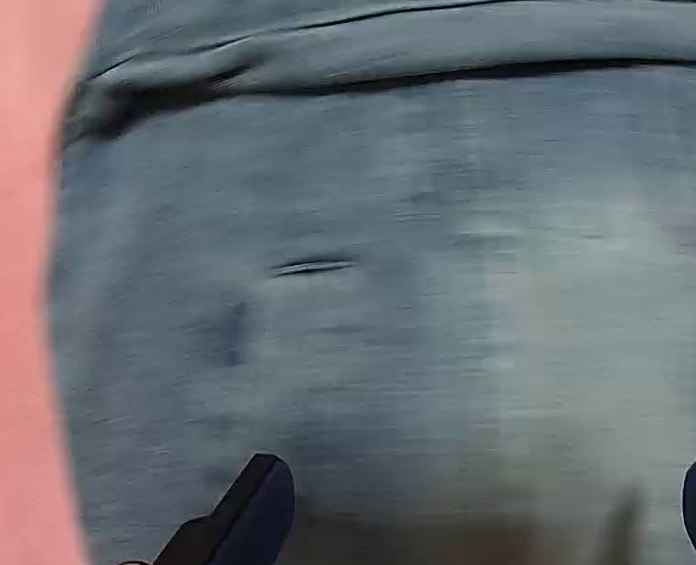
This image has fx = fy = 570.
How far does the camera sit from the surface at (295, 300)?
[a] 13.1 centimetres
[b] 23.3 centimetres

[a]

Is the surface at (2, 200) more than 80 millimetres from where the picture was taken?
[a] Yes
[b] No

[a]

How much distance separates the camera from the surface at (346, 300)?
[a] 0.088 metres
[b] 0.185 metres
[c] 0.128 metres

[c]

